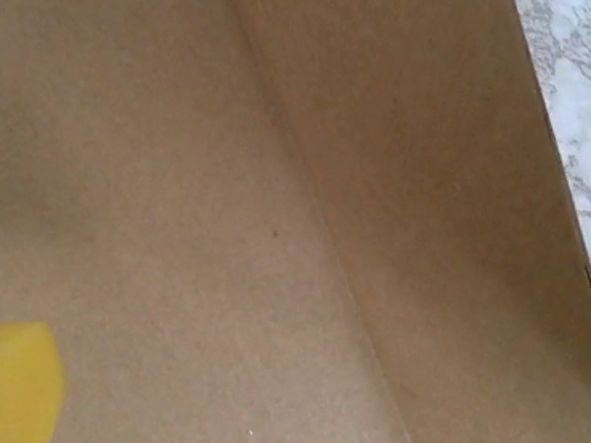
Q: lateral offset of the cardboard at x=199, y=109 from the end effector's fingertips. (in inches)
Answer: left by 1.8 in
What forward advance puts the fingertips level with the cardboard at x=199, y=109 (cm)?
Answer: 8.5 cm
